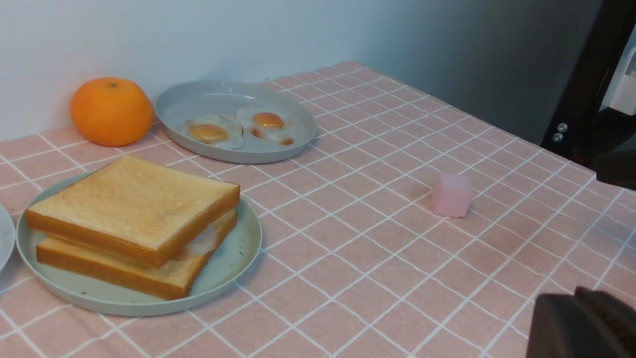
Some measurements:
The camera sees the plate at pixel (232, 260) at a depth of 51.3 centimetres.
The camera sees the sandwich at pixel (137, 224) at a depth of 44.9 centimetres.
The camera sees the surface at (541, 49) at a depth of 161.1 centimetres.
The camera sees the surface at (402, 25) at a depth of 104.7 centimetres.
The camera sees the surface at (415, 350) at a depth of 47.7 centimetres.
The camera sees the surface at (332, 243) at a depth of 58.2 centimetres.
